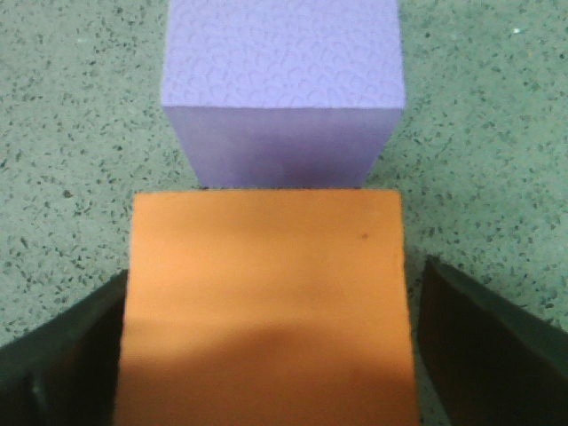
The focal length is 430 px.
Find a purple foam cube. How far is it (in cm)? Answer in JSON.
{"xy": [282, 88], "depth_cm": 10.7}
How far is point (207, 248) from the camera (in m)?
0.093
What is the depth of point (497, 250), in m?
0.156
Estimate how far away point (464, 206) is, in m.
0.161
